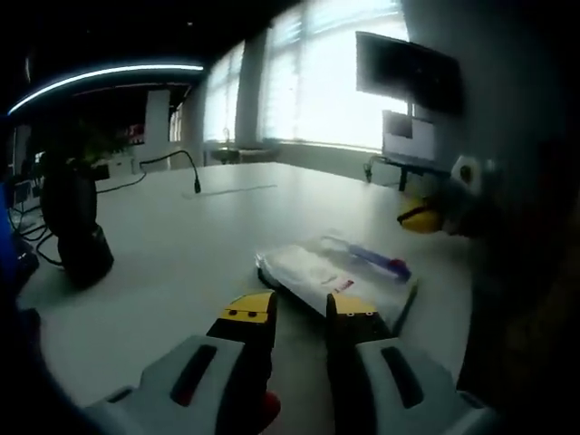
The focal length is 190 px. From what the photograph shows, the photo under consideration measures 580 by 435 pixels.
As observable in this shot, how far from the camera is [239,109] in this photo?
2.412 m

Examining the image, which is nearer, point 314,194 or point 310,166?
point 314,194

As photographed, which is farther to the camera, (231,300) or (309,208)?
(309,208)

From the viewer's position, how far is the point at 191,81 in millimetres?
3172

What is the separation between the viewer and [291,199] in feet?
1.703

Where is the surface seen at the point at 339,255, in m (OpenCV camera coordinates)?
(0.053, 0.052, 0.223)

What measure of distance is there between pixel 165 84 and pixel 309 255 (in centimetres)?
491.7

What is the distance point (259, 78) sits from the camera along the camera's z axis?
200.1cm

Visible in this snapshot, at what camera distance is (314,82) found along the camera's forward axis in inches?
59.18

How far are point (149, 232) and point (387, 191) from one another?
779 mm

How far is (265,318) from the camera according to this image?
78 mm

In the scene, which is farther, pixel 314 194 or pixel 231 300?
pixel 314 194

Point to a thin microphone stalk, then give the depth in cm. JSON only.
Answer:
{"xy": [198, 185], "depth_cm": 48.0}

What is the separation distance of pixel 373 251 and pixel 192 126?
5.150m

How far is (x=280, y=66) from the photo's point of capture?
1.743 meters

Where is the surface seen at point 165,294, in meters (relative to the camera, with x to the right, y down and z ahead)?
(-0.132, 0.085, 0.150)

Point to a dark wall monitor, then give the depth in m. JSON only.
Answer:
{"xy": [409, 67], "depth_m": 0.643}

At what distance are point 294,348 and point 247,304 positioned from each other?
0.066 meters

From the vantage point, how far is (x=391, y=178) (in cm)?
115.4
